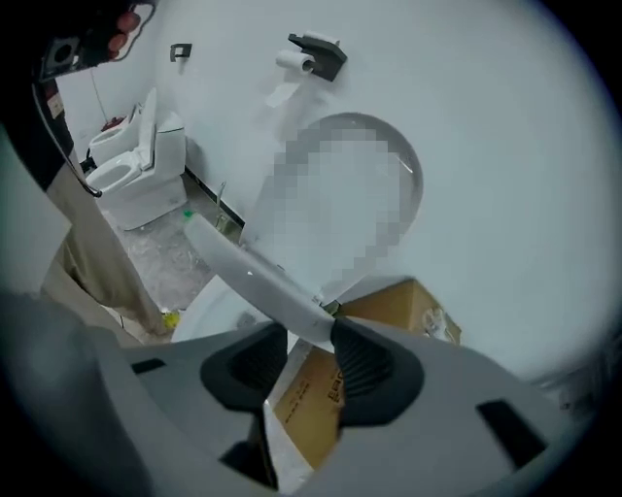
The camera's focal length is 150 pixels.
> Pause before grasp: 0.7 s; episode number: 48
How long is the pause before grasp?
The pause before grasp is 0.7 s.
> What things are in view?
Toilets, toilet paper, a cardboard box, a person
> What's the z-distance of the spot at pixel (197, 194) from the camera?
1.003 m.
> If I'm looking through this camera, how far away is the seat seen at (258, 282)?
0.089 m.
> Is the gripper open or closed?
The gripper is partly open, with a gap between its black fingers.
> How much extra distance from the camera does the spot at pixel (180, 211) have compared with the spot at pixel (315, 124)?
0.624 m.
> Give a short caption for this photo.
A gripper reaches toward a white toilet with its lid up, beside a cardboard box.
